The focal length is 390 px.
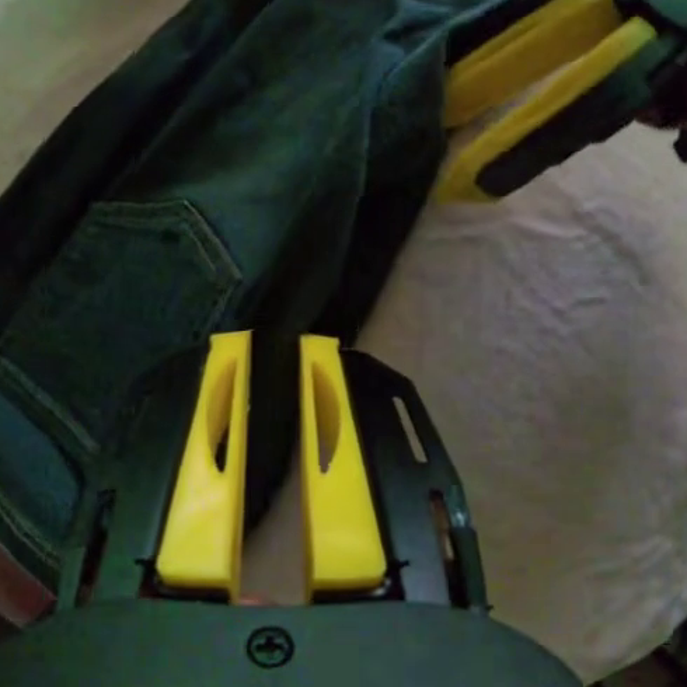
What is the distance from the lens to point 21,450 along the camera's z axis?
0.19 m

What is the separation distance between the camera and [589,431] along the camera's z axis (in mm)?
258

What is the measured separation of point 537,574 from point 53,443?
354 millimetres

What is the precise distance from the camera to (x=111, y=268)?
215mm

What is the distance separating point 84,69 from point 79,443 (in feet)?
1.17

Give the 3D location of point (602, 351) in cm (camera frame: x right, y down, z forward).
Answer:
(19.0, 0.6, 25.8)

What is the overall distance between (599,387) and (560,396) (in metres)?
0.03

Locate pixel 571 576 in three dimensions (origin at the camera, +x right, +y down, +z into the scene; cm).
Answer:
(18.7, 17.9, 25.4)

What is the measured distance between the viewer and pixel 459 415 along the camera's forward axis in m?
0.26

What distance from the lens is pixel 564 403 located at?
0.855 feet

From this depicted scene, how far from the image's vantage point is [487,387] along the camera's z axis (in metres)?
0.26

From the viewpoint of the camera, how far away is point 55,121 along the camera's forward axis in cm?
27.1

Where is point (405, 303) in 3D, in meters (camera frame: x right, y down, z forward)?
(0.043, -0.027, 0.267)

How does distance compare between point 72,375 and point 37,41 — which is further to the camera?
point 37,41

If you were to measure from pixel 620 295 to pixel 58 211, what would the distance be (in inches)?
15.88

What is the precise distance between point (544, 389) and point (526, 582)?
0.482ft

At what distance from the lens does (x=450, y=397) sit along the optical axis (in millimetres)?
263

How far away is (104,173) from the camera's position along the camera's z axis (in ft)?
0.71

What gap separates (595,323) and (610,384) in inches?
1.80
